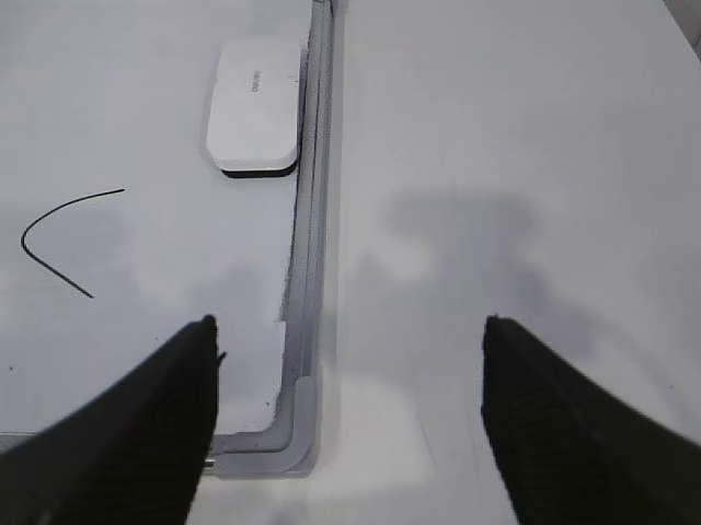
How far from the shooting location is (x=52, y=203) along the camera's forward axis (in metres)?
0.366

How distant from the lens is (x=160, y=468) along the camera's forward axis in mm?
89

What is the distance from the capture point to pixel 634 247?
13.86 inches

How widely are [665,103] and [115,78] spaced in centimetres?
44.0

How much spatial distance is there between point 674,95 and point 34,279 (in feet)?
1.587

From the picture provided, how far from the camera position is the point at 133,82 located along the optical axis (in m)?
0.437

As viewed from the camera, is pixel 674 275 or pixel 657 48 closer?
pixel 674 275

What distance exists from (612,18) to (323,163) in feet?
1.026

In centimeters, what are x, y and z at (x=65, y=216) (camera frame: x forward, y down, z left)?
(36.0, -1.8, 19.2)

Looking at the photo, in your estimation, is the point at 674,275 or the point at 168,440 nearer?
the point at 168,440

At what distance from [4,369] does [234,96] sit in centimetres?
22.6

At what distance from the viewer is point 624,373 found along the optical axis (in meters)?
0.305

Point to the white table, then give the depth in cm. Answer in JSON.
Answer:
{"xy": [493, 131], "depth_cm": 41.3}

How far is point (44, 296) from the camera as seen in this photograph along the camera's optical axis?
326mm

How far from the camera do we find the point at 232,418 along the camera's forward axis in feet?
0.911

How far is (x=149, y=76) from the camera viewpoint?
1.447 ft

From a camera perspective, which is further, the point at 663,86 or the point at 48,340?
the point at 663,86

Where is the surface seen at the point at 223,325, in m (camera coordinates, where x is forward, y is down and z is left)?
(0.313, 0.048, 0.075)
